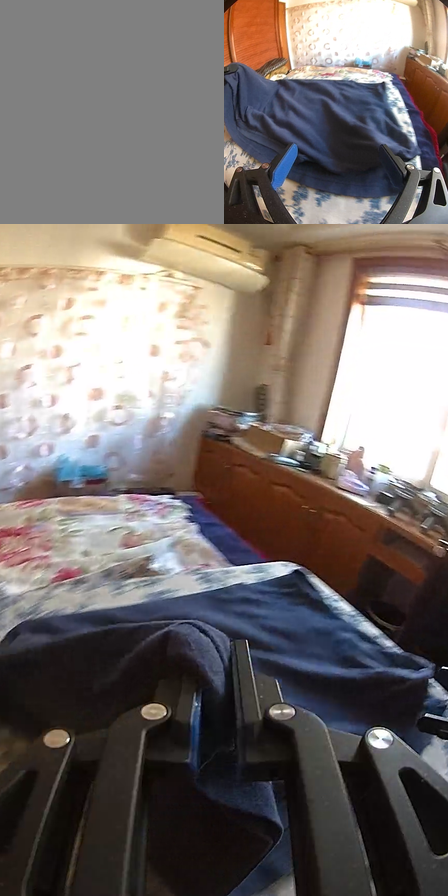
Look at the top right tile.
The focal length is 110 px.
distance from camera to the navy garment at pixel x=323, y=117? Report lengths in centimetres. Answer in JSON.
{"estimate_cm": 22.4}
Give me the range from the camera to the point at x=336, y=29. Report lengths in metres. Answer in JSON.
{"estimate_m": 1.541}
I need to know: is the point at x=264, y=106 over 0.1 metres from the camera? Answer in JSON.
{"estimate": true}
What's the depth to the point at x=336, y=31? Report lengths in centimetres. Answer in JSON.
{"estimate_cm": 157.2}
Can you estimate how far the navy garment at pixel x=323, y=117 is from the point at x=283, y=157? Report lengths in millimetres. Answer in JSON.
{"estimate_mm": 151}
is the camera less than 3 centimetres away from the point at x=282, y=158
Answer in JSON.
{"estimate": false}
